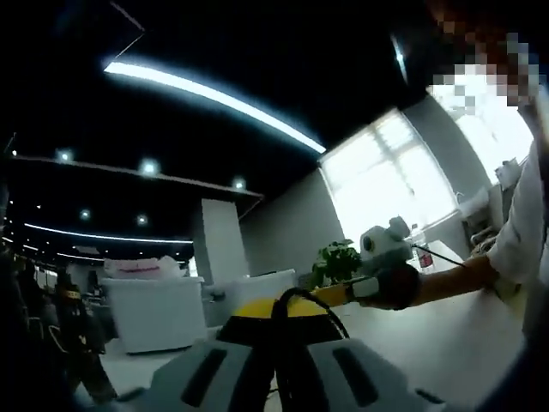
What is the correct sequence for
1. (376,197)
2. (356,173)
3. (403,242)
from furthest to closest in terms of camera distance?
(356,173) > (376,197) > (403,242)

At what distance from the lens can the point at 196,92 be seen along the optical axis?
4.213ft

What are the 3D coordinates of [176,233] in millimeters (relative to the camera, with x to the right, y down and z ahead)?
(-2902, 679, 4389)

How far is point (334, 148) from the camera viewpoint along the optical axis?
9.262ft

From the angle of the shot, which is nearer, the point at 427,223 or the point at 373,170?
the point at 427,223

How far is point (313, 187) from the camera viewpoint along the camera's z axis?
3.079 m

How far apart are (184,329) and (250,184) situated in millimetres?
3152

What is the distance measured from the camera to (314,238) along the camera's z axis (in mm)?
2928

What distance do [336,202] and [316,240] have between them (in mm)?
691

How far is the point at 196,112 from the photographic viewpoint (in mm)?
1881

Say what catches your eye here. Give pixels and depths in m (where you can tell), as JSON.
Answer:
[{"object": "black data cable", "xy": [309, 298]}, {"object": "potted plant", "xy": [337, 257], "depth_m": 0.992}]

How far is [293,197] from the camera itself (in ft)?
11.076

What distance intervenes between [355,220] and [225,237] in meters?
2.116

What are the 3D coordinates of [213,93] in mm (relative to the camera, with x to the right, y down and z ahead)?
(-635, -1086, 1353)

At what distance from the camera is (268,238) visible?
375.1 cm

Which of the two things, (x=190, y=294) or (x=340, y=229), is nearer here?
(x=190, y=294)

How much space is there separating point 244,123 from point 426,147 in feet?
8.368

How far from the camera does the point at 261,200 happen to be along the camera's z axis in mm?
4003
